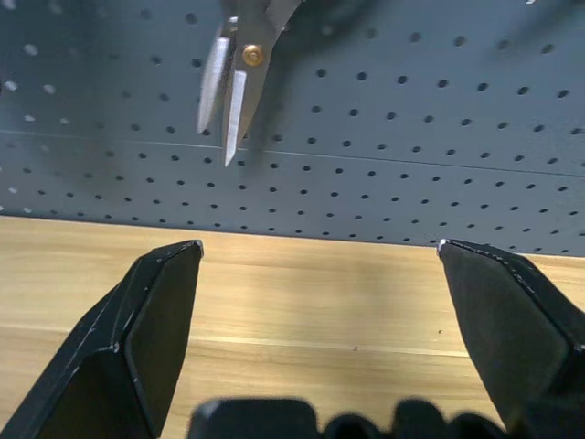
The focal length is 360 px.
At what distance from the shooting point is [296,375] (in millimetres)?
240

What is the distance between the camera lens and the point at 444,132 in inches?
8.74

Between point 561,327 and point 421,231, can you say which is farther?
point 421,231

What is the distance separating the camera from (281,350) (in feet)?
0.819

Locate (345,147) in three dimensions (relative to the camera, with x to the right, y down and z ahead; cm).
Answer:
(3.6, -4.9, 23.6)

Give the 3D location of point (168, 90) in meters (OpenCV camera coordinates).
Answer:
(-0.073, -0.079, 0.213)

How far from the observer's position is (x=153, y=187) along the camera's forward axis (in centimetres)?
27.7

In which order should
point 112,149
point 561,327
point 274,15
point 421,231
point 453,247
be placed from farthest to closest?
point 421,231, point 112,149, point 274,15, point 453,247, point 561,327

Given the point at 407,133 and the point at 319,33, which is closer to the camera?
the point at 319,33

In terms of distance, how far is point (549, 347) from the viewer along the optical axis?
0.065m

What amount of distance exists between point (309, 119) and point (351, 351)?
160mm

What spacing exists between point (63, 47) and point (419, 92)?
0.202m

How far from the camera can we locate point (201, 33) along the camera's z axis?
0.184 meters

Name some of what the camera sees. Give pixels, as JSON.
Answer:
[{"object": "dark-blue-handled scissors", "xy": [230, 74]}]

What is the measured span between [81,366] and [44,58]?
8.55 inches

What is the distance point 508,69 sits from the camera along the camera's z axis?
190mm

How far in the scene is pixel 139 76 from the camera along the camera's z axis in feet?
0.682

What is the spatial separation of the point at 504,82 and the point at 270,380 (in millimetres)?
228
